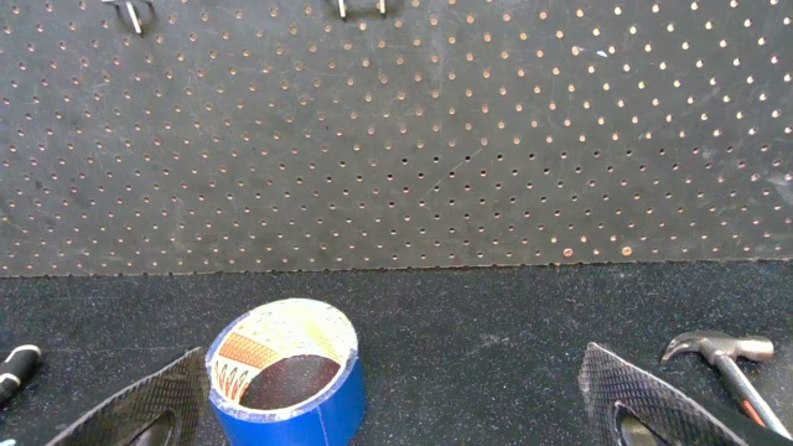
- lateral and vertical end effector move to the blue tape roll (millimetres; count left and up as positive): [+41, -120]
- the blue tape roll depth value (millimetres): 215
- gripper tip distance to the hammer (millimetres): 271
